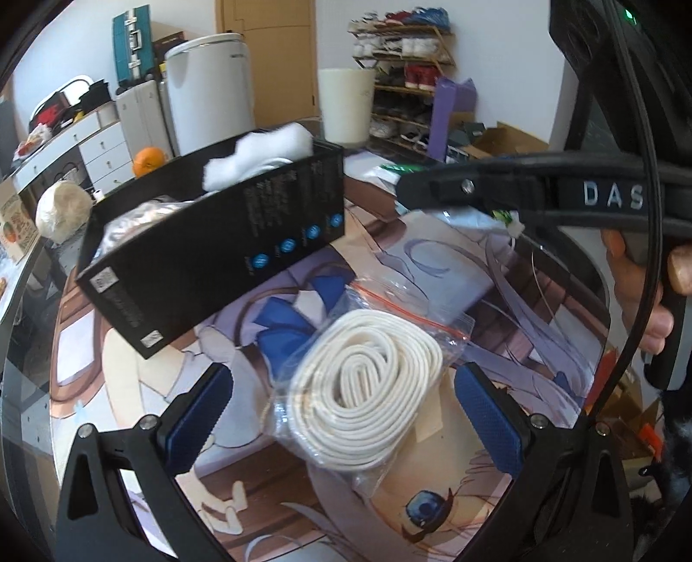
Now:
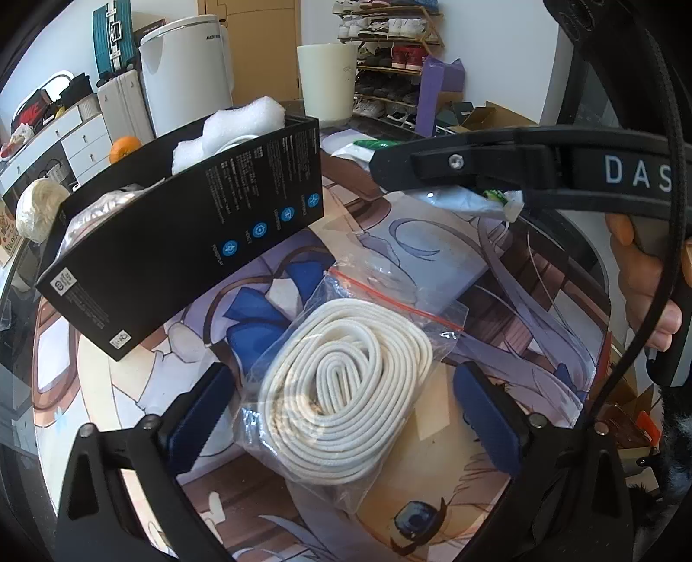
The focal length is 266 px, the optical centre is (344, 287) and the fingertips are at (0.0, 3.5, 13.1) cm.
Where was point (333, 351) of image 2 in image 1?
[356, 354]
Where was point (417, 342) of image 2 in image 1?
[429, 348]
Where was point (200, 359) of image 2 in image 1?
[229, 360]
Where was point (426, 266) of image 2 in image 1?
[437, 282]
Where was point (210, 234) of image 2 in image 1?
[243, 247]
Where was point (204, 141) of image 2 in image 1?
[237, 160]
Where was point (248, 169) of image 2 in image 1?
[281, 190]
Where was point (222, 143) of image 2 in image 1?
[254, 164]
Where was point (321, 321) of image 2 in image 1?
[345, 328]
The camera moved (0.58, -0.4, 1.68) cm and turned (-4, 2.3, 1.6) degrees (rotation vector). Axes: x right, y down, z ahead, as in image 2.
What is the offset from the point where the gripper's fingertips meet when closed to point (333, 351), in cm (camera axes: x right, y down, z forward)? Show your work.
Same point in image 1: (356, 354)
Lens distortion: small
With the camera's turn undone = (356, 354) rotated by (4, -2.3, -1.6) degrees = (347, 334)
Shift in y = 334 - 351 = -17 px
Pixels from centre = 334 - 287 = 47 px
Depth = (focal length * move down - pixels from centre * move ahead) / shift = (266 * (-0.4) - 47 * 1.68) / (-17) = (-106.4 - 78.96) / (-17) = -185.36 / (-17) = 10.9 cm
Right of the camera = (x - centre x) * depth / focal length = (333 - 344) * 10.9 / 266 = -0.5 cm
Down from the camera = (y - centre y) * depth / focal length = (351 - 287) * 10.9 / 266 = 2.6 cm
Offset = (right, down, depth) - fingertips = (-0.5, 2.6, 10.9) - (0.0, 3.5, 13.1) = (-0.5, -0.9, -2.2) cm
Would closing now pinch that exact spot? maybe
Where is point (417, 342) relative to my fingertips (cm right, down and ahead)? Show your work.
Same point in image 1: (429, 348)
Lens distortion: small
With the camera's turn undone = (429, 348) rotated by (4, -2.3, -1.6) degrees = (418, 326)
Shift in y = 326 - 342 = -16 px
Pixels from centre = 326 - 287 = 39 px
Depth = (focal length * move down - pixels from centre * move ahead) / shift = (266 * (-0.4) - 39 * 1.68) / (-16) = (-106.4 - 65.52) / (-16) = -171.92 / (-16) = 10.7 cm
Right of the camera ≈ 3.1 cm
Down from the camera ≈ 2.3 cm
Offset = (right, down, depth) - fingertips = (3.1, 2.3, 10.7) - (0.0, 3.5, 13.1) = (3.1, -1.2, -2.4) cm
Would closing now pinch that exact spot? maybe
